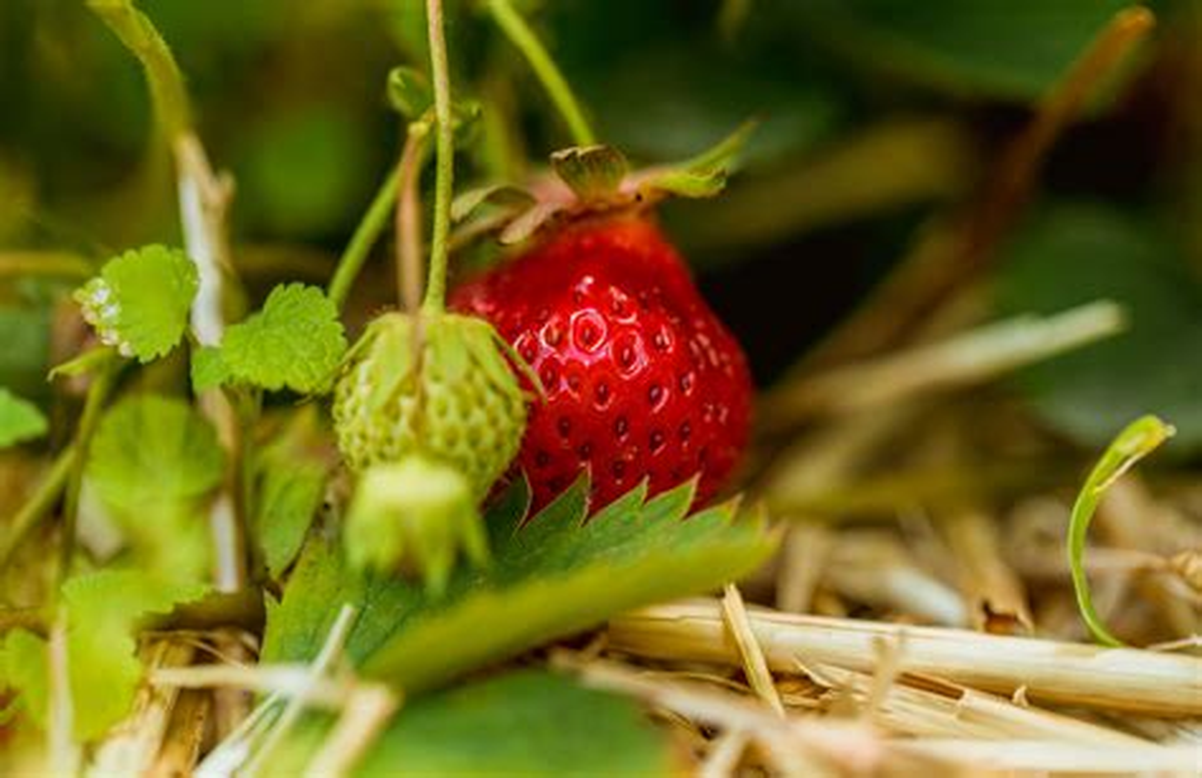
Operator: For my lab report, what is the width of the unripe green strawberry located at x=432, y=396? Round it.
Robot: about 2 centimetres
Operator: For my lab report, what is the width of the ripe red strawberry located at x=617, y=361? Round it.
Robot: about 3 centimetres
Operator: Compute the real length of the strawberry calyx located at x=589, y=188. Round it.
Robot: about 3 centimetres
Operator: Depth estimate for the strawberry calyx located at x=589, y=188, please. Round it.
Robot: about 28 centimetres
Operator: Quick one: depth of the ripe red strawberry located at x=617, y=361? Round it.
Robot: about 27 centimetres
